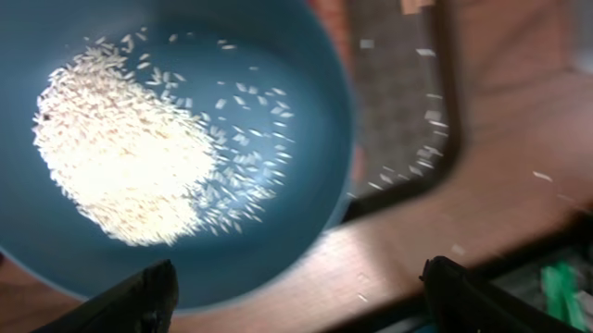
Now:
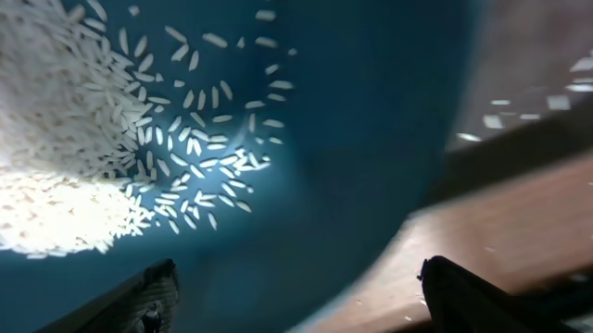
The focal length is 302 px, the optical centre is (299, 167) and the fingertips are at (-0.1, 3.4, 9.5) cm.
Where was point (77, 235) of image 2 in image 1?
[158, 232]
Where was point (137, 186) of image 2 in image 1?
[197, 203]
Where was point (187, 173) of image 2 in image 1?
[226, 196]
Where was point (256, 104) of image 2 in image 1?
[269, 163]
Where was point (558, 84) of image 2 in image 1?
[411, 158]
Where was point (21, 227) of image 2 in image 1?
[131, 223]
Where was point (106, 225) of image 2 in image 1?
[176, 227]
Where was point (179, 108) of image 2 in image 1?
[230, 162]
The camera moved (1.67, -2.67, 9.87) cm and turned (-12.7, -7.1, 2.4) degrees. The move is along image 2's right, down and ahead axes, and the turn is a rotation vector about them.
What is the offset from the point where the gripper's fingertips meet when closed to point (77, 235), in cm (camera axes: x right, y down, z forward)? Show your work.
Same point in image 1: (158, 232)
Lens distortion: small
Without the rotation = (158, 232) rotated by (12.7, 7.1, -2.4) degrees = (205, 167)
Parallax in x = 205 − 77 = 128 px
Pixels from centre = 205 − 299 = -94 px
Depth = (focal length × move right − pixels from centre × move ahead) ÷ parallax = (302 × 1.67 − (-94) × 9.87) ÷ 128 = (504.34 − (-927.78)) ÷ 128 = 1432.12 ÷ 128 = 11.2 cm
Right of the camera = (x − centre x) × depth ÷ focal length = (77 − 299) × 11.2 ÷ 302 = -8.2 cm
Down from the camera = (y − centre y) × depth ÷ focal length = (235 − 167) × 11.2 ÷ 302 = 2.5 cm
Offset = (right, down, depth) − fingertips = (-8.2, 2.5, 11.2) − (-0.1, 3.4, 9.5) = (-8.1, -0.9, 1.7) cm
Between the fingers? no
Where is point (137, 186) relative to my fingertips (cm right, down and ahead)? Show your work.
Same point in image 1: (197, 203)
Lens distortion: small
Without the rotation = (197, 203) rotated by (12.7, 7.1, -2.4) degrees = (238, 139)
Parallax in x = 238 − 137 = 101 px
Pixels from centre = 238 − 299 = -61 px
Depth = (focal length × move right − pixels from centre × move ahead) ÷ parallax = (302 × 1.67 − (-61) × 9.87) ÷ 101 = (504.34 − (-602.07)) ÷ 101 = 1106.41 ÷ 101 = 11.0 cm
Right of the camera = (x − centre x) × depth ÷ focal length = (137 − 299) × 11.0 ÷ 302 = -5.9 cm
Down from the camera = (y − centre y) × depth ÷ focal length = (186 − 167) × 11.0 ÷ 302 = 0.7 cm
Offset = (right, down, depth) − fingertips = (-5.9, 0.7, 11.0) − (-0.1, 3.4, 9.5) = (-5.8, -2.7, 1.5) cm
Between the fingers? no
